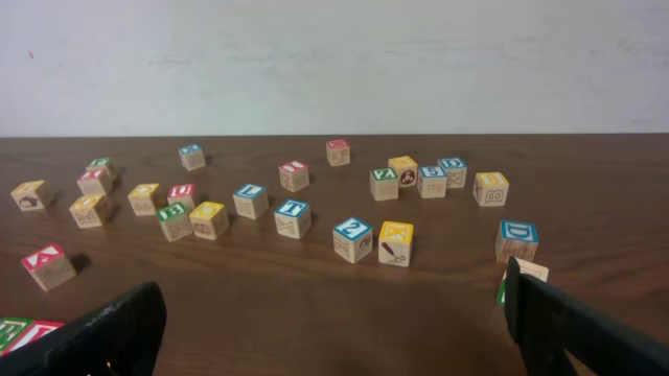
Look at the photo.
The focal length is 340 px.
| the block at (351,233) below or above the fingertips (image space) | above |
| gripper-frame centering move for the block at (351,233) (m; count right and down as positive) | [0.019, 0.109] |
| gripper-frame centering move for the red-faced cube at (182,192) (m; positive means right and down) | [-0.189, 0.112] |
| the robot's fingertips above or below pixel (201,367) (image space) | above |
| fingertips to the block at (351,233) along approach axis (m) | 0.213 |
